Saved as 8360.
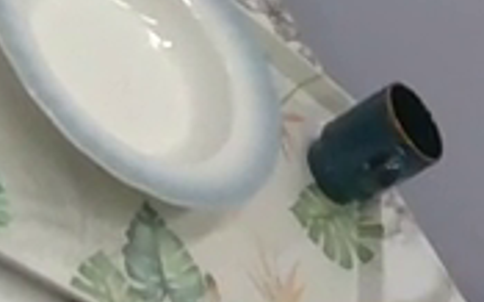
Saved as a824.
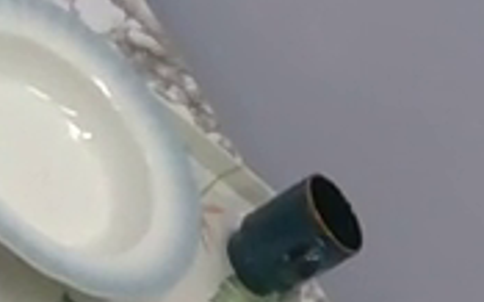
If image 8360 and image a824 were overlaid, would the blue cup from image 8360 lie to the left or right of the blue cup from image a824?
Right.
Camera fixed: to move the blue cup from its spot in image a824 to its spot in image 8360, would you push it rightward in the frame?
Yes.
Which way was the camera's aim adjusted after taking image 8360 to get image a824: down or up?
Up.
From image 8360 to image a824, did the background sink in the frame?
Yes.
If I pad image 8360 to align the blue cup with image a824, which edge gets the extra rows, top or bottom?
Top.
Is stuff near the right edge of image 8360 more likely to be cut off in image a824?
No.
